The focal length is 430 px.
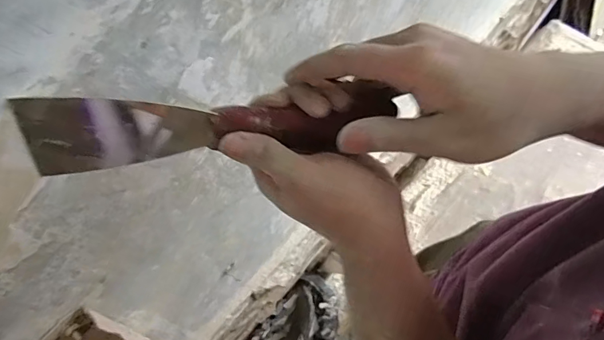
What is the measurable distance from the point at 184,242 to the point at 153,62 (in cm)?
27.2

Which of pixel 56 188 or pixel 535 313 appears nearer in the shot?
pixel 56 188

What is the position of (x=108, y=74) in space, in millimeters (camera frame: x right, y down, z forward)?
(-104, -51, 226)

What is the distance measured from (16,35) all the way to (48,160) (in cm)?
7.5

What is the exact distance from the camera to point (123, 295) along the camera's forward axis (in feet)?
1.42

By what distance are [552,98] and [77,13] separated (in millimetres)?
230

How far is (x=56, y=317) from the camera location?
34.7 centimetres

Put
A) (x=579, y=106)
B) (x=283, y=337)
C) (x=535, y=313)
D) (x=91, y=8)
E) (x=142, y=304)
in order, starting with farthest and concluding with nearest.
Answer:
(x=283, y=337), (x=142, y=304), (x=535, y=313), (x=579, y=106), (x=91, y=8)

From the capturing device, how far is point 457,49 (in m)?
0.22

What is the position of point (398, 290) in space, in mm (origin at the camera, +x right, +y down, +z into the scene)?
(55, 70, 249)

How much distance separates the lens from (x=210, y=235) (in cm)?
53.7

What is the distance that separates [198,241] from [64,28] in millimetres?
354

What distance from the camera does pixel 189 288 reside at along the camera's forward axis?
0.61 m

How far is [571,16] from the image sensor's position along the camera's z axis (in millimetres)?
2350

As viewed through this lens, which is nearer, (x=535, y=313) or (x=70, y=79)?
(x=70, y=79)

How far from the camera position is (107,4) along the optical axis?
0.650 feet

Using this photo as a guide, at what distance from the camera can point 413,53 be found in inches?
8.50

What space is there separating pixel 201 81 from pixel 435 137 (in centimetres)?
17.1

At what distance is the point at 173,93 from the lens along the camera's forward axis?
0.28m

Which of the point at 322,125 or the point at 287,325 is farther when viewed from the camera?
the point at 287,325

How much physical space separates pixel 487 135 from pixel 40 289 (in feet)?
1.05

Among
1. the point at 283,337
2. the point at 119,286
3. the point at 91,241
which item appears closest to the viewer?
the point at 91,241

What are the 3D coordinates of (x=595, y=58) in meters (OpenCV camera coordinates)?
(0.168, -0.063, 0.257)
